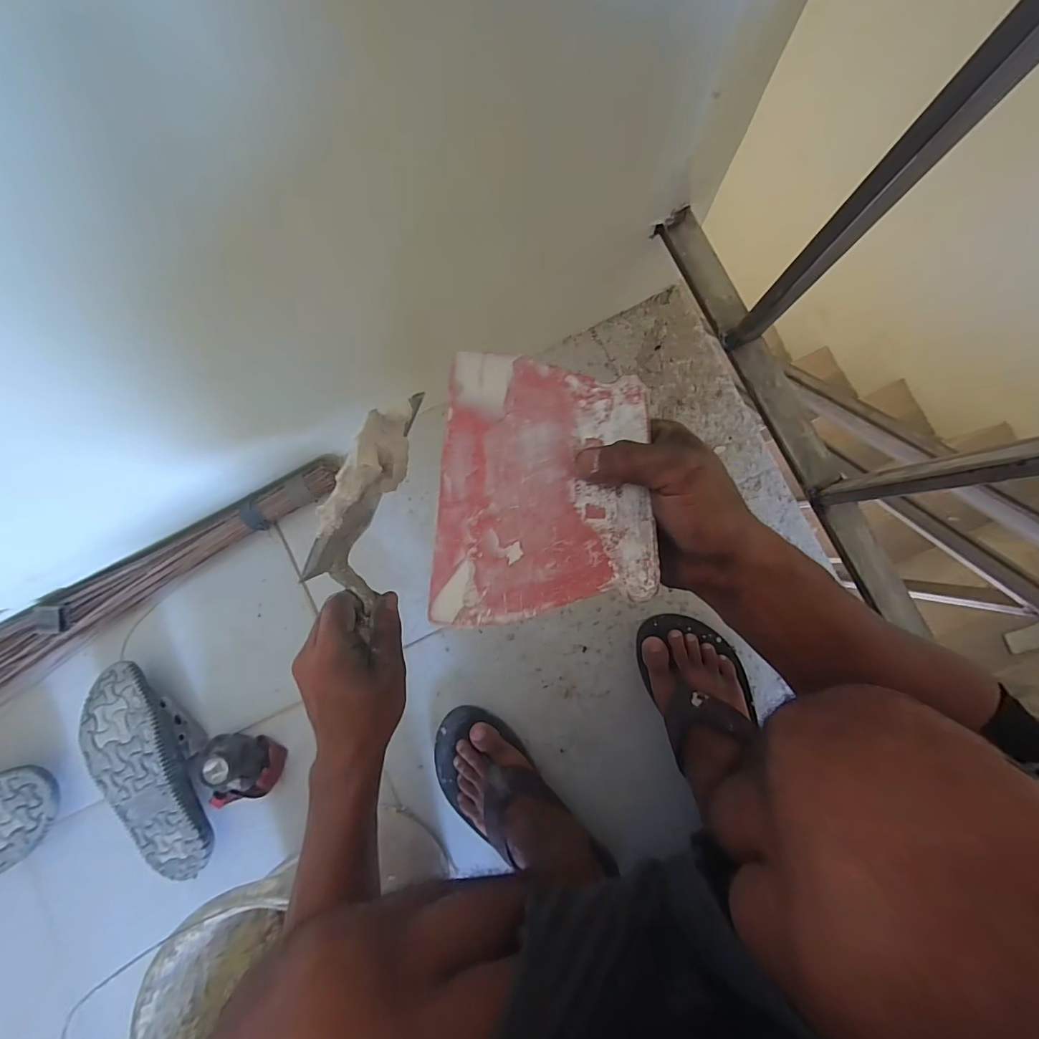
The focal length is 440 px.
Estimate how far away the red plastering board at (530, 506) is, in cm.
25.9
